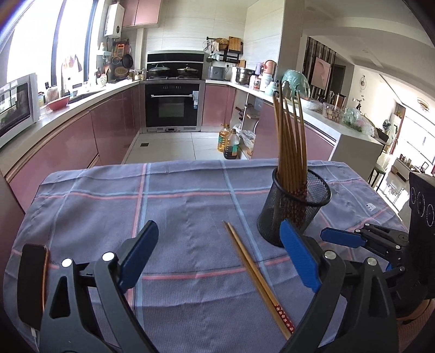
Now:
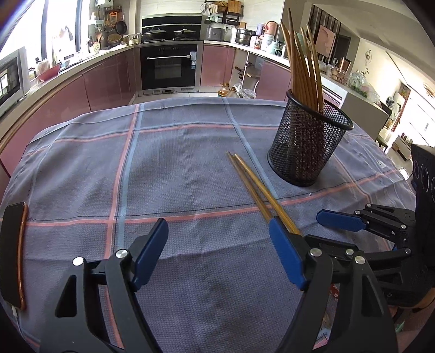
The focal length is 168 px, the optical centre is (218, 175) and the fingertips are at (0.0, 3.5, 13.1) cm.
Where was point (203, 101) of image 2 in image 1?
[203, 166]
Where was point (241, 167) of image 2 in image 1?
[233, 237]
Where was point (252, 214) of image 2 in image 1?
[241, 274]
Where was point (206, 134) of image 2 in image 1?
[205, 203]
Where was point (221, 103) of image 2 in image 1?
[219, 168]
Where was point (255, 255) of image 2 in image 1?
[241, 304]
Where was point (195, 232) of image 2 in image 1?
[196, 287]
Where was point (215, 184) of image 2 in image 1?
[212, 249]
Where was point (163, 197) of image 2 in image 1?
[171, 259]
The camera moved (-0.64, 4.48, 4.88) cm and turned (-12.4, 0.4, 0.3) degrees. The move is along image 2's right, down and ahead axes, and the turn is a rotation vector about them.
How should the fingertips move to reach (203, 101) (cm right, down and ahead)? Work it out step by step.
In image 1: (203, 166)
Lens distortion: too large to triangulate
Estimated depth ≈ 29.8 cm
Right of the camera ≈ -2.9 cm
Down from the camera ≈ -14.2 cm
From the fingertips = (right, down, depth) - fingertips = (-2.9, -14.2, 29.8) - (0.0, 3.5, 13.1) = (-2.9, -17.7, 16.7) cm
Between the fingers? no
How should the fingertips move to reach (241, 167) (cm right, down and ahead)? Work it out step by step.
In image 1: (233, 237)
Lens distortion: too large to triangulate
Estimated depth ≈ 20.5 cm
Right of the camera = (x - centre x) × depth / focal length = (241 - 218) × 20.5 / 168 = 2.8 cm
Down from the camera = (y - centre y) × depth / focal length = (167 - 175) × 20.5 / 168 = -1.0 cm
From the fingertips = (right, down, depth) - fingertips = (2.8, -1.0, 20.5) - (0.0, 3.5, 13.1) = (2.8, -4.5, 7.4) cm
Between the fingers? no
